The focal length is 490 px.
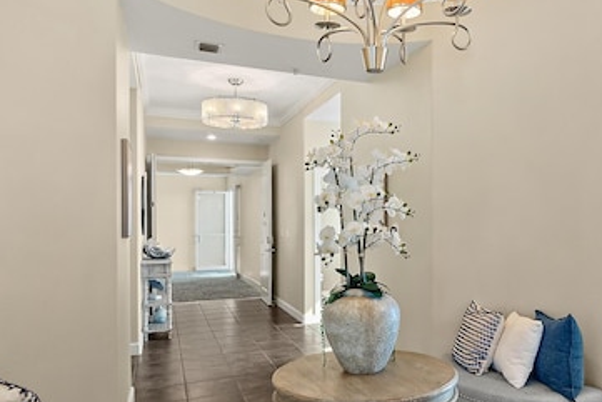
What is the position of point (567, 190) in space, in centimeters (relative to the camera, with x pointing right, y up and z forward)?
(160, 6, 274)

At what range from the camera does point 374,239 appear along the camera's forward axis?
2.07 m

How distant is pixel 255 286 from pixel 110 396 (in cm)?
795

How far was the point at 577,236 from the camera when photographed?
267cm

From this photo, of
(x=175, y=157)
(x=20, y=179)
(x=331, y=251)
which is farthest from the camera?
(x=175, y=157)

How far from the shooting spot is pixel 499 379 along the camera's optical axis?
2.69 metres

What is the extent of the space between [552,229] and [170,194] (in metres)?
12.0

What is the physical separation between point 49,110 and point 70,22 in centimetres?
49

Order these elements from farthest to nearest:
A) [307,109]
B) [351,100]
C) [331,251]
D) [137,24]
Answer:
[307,109] > [351,100] > [137,24] > [331,251]

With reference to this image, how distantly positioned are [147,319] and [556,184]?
5.12m

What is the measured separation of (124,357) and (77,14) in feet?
6.67

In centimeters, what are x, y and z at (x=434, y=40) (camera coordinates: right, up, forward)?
(102, 120, 368)

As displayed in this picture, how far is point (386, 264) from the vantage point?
4.41 m

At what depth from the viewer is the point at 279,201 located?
836 centimetres

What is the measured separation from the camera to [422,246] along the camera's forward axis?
380 centimetres

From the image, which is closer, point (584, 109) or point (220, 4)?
point (584, 109)

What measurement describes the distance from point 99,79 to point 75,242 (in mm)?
883

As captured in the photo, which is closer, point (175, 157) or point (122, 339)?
point (122, 339)

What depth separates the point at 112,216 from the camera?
117 inches

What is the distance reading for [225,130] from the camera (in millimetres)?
8160

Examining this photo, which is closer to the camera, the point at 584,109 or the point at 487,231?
the point at 584,109

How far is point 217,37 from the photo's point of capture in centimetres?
373

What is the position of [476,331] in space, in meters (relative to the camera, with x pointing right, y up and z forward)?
(1.11, -0.82, 2.94)
